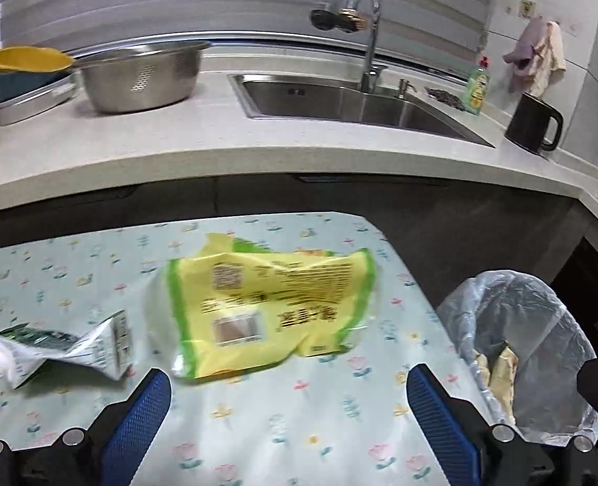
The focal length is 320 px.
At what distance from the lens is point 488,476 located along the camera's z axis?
5.3cm

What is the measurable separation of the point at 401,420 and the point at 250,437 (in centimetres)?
11.6

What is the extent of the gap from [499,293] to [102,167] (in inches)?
20.94

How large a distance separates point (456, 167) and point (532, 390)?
1.279 feet

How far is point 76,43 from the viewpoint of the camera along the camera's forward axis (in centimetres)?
62.3

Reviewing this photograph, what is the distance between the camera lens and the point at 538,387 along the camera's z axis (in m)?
0.349

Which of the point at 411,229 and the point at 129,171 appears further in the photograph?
the point at 411,229

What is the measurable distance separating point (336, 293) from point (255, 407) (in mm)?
105

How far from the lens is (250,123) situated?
46.1 cm

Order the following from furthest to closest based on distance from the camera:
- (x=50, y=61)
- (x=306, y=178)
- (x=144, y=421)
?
1. (x=50, y=61)
2. (x=306, y=178)
3. (x=144, y=421)

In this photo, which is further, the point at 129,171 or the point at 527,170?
the point at 527,170

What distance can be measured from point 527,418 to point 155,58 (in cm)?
81.9

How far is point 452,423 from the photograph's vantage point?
2.89 inches

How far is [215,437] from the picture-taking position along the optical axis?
0.610 feet

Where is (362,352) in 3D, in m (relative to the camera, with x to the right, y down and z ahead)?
(0.054, 0.092, 0.257)

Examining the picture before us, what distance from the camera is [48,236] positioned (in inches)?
14.11

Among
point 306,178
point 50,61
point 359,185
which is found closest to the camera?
point 306,178

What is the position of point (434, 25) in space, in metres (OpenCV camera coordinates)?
(0.489, -0.799, 0.887)

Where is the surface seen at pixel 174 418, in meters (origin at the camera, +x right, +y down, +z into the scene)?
(-0.089, 0.123, 0.192)

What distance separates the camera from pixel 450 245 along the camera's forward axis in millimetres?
668

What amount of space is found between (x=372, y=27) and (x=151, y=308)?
874 millimetres

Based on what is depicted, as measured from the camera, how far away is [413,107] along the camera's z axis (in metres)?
0.865

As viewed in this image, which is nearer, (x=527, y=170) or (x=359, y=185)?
(x=359, y=185)
